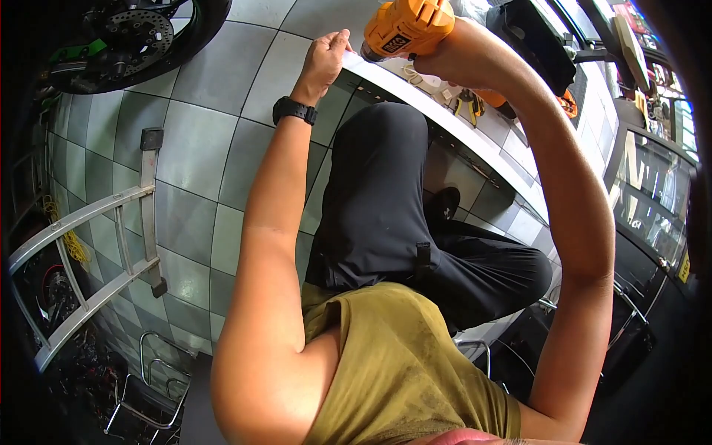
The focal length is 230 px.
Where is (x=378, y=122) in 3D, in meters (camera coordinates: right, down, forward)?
(0.032, -0.150, 0.323)

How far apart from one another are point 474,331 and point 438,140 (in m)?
1.46

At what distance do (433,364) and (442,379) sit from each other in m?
0.02

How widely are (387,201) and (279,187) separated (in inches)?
6.43

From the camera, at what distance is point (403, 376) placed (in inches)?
6.70

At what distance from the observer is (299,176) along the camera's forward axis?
1.090 ft

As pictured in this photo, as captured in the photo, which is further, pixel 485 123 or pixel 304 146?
pixel 485 123

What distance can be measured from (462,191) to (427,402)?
2.598 ft

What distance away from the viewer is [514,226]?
95.1cm

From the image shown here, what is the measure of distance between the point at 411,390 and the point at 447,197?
2.368 ft

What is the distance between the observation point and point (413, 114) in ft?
1.09

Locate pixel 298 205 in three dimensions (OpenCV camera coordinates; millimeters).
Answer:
(-90, -24, 342)

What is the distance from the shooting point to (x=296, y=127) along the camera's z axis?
0.31 meters

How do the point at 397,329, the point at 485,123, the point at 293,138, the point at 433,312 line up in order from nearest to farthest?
the point at 397,329 < the point at 293,138 < the point at 433,312 < the point at 485,123

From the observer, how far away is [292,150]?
0.31m

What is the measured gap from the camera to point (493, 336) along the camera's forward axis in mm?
1499

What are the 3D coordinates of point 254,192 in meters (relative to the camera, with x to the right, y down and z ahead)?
(-0.149, -0.041, 0.307)

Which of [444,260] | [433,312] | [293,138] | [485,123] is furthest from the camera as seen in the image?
[485,123]

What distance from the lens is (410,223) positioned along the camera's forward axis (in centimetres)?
37.6

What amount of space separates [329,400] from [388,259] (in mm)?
274

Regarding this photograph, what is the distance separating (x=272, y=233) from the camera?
29.5cm

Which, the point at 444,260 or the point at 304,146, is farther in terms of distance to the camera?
the point at 444,260
